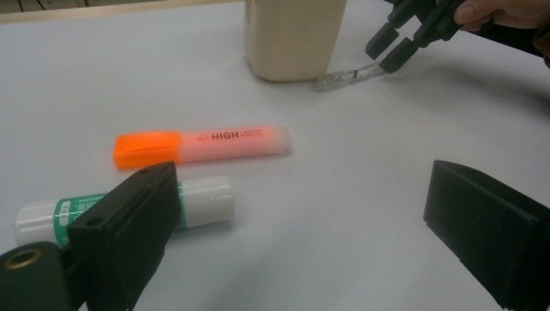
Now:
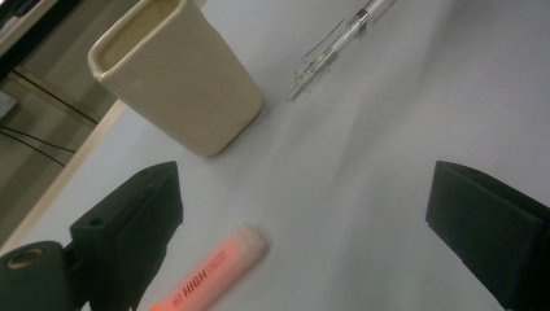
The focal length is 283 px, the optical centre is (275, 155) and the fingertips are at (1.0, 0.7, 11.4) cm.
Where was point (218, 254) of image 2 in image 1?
[255, 130]
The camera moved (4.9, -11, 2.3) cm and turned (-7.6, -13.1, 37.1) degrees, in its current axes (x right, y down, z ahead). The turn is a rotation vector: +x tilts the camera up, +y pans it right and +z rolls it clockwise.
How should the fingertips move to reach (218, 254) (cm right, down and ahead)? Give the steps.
Same point in image 1: (255, 130)
Lens distortion: small
With the camera's turn undone = (255, 130) rotated by (7.6, 13.1, -37.1) degrees = (293, 91)
Parallax in y = 91 − 254 = -163 px
Pixels from centre = 91 − 155 = -64 px
Depth = (focal length × move down − pixels from centre × move ahead) ÷ parallax = (283 × (-11) − (-64) × 2.3) ÷ (-163) = (-3113 − (-147.2)) ÷ (-163) = -2965.8 ÷ (-163) = 18.2 cm
Right of the camera = (x − centre x) × depth ÷ focal length = (218 − 275) × 18.2 ÷ 283 = -3.7 cm
Down from the camera = (y − centre y) × depth ÷ focal length = (254 − 155) × 18.2 ÷ 283 = 6.4 cm
From the fingertips = (right, down, depth) − fingertips = (-3.7, 6.4, 18.2) − (1.0, 0.7, 11.4) = (-4.7, 5.7, 6.8) cm
Is that point where the fingertips would close? no
